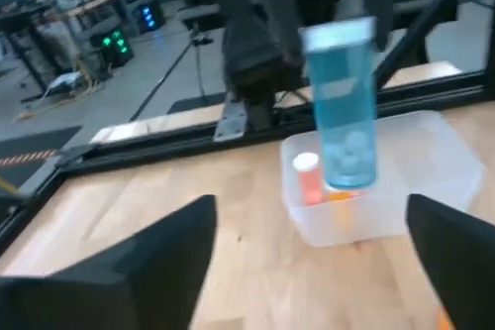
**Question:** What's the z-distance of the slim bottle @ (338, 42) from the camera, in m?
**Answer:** It's roughly 0.10 m from the lens.

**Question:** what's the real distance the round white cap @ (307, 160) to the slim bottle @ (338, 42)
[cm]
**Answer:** Somewhere around 25 cm.

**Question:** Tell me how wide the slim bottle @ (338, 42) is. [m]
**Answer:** My estimate is 0.02 m.

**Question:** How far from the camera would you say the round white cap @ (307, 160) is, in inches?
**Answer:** It's about 14 in away.

